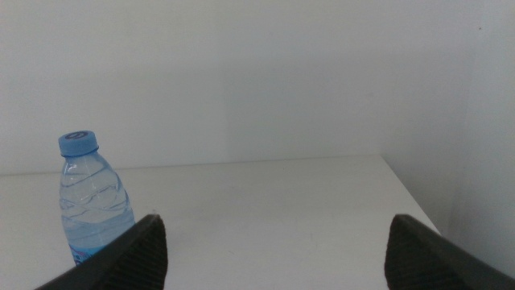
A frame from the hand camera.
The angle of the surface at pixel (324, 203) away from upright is 90°.
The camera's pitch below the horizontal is 21°.
